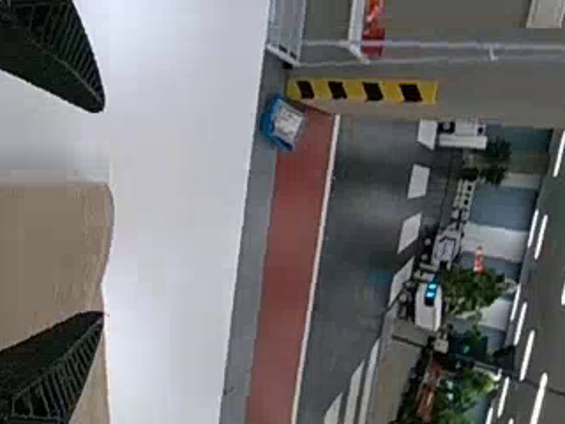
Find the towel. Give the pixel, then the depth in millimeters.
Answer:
(20, 265), 261 millimeters

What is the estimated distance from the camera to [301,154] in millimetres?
2638

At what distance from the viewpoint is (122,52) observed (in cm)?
31.0

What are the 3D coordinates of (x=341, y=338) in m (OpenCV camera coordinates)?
(0.646, 1.393, 4.268)

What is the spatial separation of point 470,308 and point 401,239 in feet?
9.868

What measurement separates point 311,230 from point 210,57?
8.518 ft

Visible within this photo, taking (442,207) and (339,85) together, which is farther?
(442,207)

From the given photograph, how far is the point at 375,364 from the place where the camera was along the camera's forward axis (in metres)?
6.205

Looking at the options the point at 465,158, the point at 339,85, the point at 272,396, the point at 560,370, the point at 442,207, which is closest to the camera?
the point at 339,85

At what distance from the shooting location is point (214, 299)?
49.4 centimetres

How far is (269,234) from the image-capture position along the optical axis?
250.5 centimetres

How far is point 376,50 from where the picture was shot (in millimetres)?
1848

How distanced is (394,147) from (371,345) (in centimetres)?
292.1

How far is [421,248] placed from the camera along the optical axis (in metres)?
8.791

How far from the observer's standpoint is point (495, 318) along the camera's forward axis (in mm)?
11431

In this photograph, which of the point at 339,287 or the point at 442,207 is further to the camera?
the point at 442,207

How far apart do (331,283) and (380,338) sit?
3.177m

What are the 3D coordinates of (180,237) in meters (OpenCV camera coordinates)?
(-0.112, 0.028, 0.416)
